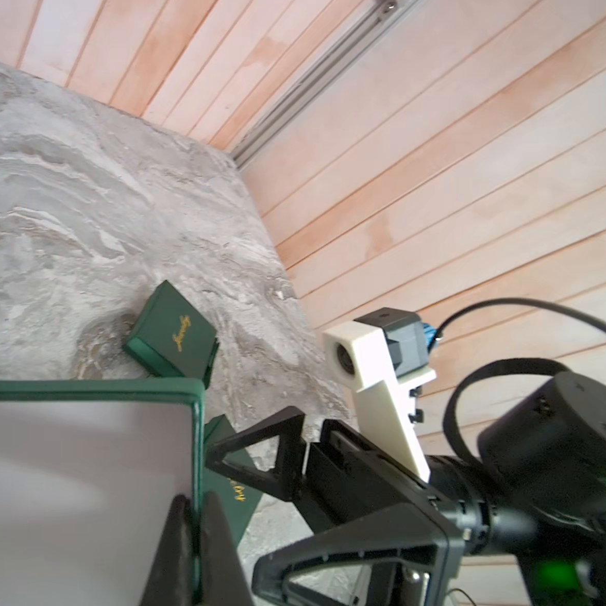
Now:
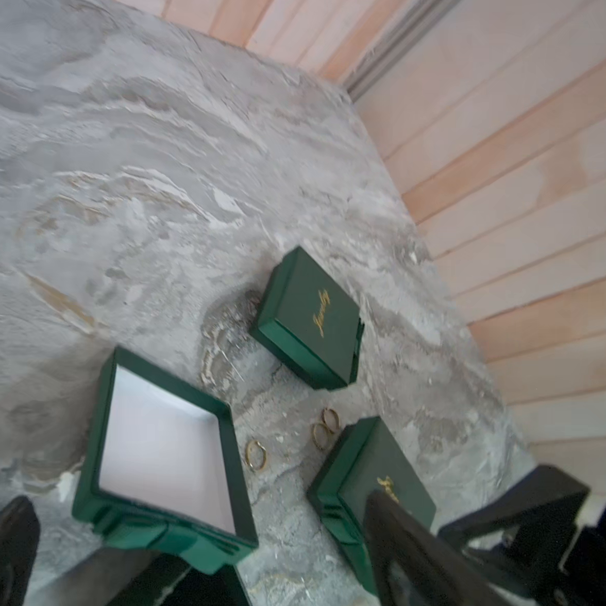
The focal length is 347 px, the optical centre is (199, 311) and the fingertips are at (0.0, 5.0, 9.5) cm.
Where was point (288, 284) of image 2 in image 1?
[152, 309]
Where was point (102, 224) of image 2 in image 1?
out of view
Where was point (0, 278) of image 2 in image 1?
out of view
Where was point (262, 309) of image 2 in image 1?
[132, 329]
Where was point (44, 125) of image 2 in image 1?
out of view
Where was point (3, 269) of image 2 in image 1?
out of view
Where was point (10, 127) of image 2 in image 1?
out of view
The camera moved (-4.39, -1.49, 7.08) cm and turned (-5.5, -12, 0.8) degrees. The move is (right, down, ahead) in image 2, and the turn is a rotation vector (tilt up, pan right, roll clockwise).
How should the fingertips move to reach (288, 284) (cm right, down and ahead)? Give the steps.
Same point in image 1: (152, 309)
Lens distortion: small
With the camera's turn undone = (152, 309) rotated by (5.5, 12, -0.8) degrees = (225, 276)
Shift in x = 225 - 288 = -63 px
Pixels from centre = 225 - 199 = 26 px
Depth = (focal length * move right - pixels from centre * move ahead) / shift = (347 * (-4.39) - 26 * 7.08) / (-63) = (-1523.33 - 184.08) / (-63) = -1707.41 / (-63) = 27.1 cm
Right of the camera = (x - centre x) * depth / focal length = (288 - 199) * 27.1 / 347 = 7.0 cm
Down from the camera = (y - centre y) * depth / focal length = (284 - 311) * 27.1 / 347 = -2.1 cm
Offset = (right, down, depth) - fingertips = (7.0, -2.1, 27.1) - (0.0, 5.0, 9.5) = (7.0, -7.1, 17.6) cm
Is that point where the fingertips would close? no
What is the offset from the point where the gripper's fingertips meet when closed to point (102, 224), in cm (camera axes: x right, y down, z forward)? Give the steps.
Same point in image 1: out of view, so can't triangulate
Depth by eye: about 24.0 cm
Right of the camera: about -6.7 cm
Down from the camera: about -5.6 cm
Offset = (right, down, depth) - fingertips = (-6.7, -5.6, 24.0) - (0.0, 5.0, 9.5) = (-6.7, -10.6, 14.5) cm
Is that point where the fingertips would close? no
